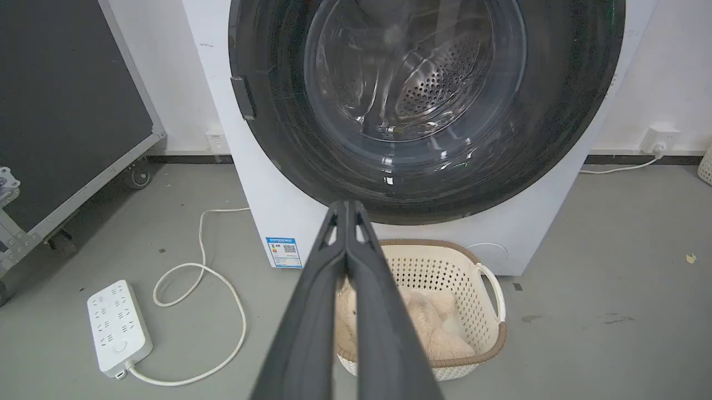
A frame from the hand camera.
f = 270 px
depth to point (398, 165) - 490 millimeters
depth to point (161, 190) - 1064 millimeters
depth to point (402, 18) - 371 millimeters
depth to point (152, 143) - 1053 millimeters
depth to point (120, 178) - 1049 millimeters
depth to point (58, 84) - 714 millimeters
